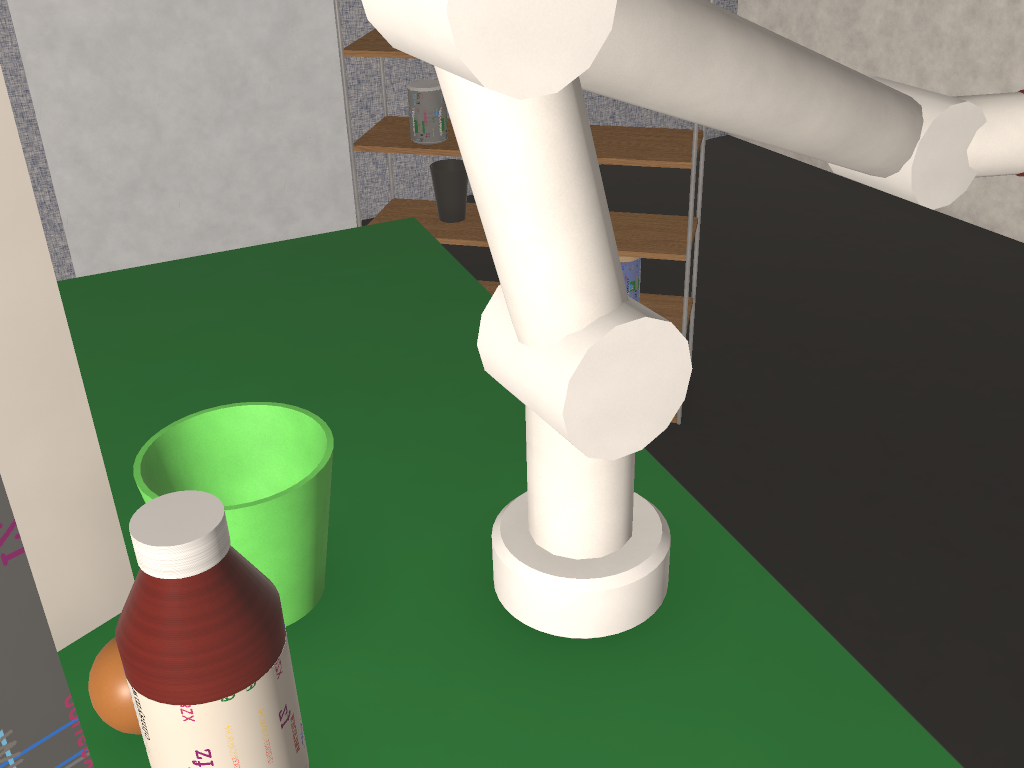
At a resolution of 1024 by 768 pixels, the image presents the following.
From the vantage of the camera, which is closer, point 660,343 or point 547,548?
point 660,343

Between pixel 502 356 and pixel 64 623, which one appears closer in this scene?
pixel 502 356

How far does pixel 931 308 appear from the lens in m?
2.698

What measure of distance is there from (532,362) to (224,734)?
0.180m

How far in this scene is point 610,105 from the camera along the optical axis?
362.8cm

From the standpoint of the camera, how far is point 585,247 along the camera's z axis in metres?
0.408

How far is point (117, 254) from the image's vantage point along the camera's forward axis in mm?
2509

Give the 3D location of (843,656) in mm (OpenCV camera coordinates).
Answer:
(146, 120, 479)

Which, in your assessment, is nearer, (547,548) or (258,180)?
(547,548)

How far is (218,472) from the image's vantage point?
0.530 m

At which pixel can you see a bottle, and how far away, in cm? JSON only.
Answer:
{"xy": [206, 645], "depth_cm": 35.0}

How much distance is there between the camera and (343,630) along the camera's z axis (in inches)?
19.78

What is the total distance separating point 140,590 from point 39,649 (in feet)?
0.123

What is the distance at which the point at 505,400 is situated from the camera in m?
0.678

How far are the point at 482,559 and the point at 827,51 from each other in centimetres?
328.1

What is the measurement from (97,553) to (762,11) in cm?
356.4

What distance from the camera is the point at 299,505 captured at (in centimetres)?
46.9

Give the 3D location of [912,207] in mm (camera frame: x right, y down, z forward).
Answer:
(1212, -534, 3288)
